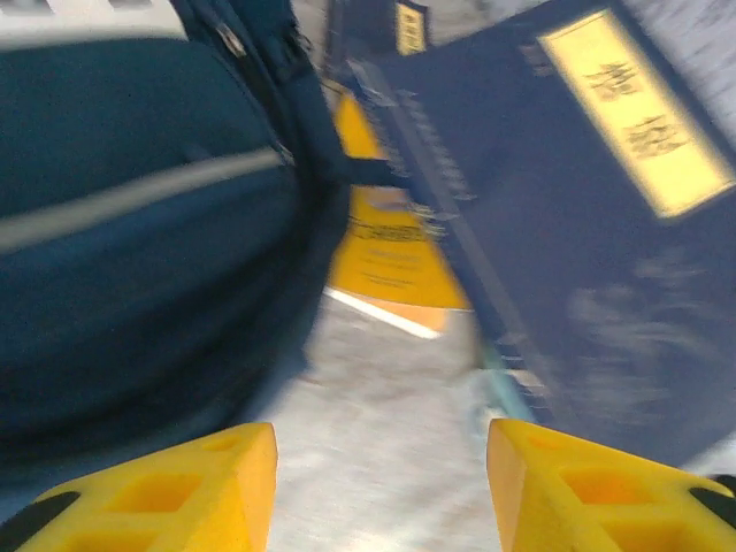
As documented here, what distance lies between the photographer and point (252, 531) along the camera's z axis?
0.256ft

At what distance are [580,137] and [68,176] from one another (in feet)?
0.77

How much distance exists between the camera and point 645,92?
18.3cm

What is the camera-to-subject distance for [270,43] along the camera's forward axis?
0.33 metres

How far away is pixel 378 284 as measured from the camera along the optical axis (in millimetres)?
363

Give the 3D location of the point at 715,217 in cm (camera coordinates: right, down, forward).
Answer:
(13.1, -2.3, 17.1)

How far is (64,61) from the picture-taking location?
0.23 m

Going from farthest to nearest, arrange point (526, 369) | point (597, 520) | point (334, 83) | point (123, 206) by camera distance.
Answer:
point (334, 83)
point (123, 206)
point (526, 369)
point (597, 520)

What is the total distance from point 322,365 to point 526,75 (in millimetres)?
236

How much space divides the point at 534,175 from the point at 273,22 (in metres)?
0.26

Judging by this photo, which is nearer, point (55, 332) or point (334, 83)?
point (55, 332)

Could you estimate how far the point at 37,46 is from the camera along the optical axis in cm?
23.0

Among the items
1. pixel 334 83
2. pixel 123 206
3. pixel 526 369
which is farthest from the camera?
pixel 334 83

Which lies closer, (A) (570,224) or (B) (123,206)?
(A) (570,224)

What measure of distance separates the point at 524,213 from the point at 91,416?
0.699ft

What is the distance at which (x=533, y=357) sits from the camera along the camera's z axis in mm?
158

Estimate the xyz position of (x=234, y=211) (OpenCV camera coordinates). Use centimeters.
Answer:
(-8.2, -3.9, 26.4)

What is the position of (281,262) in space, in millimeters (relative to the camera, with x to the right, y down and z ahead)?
(-56, -8, 275)

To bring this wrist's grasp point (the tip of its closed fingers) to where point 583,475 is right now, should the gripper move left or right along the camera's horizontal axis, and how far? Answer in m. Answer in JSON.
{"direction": "right", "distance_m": 0.031}

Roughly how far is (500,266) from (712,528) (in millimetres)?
115

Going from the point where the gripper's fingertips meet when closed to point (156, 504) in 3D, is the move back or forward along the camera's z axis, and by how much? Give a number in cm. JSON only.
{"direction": "back", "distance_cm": 2.2}

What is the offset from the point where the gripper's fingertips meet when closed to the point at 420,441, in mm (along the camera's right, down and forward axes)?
(36, 96, 267)

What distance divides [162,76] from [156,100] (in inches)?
0.71

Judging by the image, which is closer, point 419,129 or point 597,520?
point 597,520

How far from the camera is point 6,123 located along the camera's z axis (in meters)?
0.21

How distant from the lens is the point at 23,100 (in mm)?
217

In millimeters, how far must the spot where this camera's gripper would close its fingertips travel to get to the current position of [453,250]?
88
